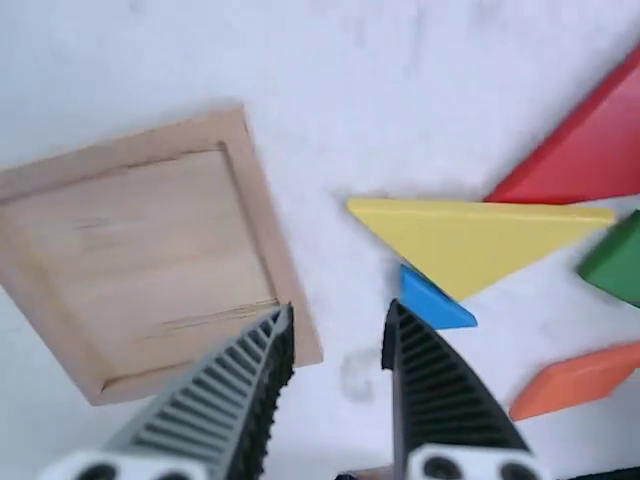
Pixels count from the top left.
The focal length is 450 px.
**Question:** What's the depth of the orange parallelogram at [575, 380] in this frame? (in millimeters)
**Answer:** 227 mm from the camera.

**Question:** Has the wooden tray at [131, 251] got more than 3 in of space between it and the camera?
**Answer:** yes

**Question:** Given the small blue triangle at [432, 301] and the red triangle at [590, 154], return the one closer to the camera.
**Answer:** The red triangle is closer.

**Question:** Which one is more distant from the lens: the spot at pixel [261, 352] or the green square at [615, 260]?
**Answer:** Farther: the green square at [615, 260]

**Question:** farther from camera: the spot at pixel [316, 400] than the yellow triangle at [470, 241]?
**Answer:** yes

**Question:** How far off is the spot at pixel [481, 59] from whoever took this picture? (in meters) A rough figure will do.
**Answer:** 0.15 m, roughly.

